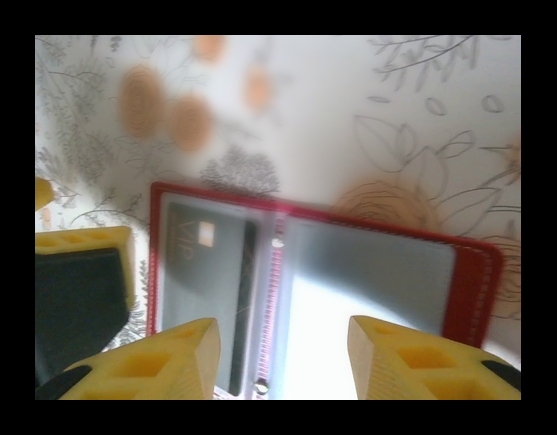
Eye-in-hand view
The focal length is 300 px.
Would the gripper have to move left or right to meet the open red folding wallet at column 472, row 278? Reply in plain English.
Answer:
Aligning the TCP with the open red folding wallet at column 472, row 278 requires a shift to the right.
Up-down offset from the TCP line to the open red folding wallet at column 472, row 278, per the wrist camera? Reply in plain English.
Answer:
In the eye-in-hand camera, the up/down gap between the gripper's aim and the open red folding wallet at column 472, row 278 is 0.013m up.
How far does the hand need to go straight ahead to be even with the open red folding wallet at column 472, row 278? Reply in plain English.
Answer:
The open red folding wallet at column 472, row 278 lies ahead of the gripper tips, along the gripper axis, by 0.009m.
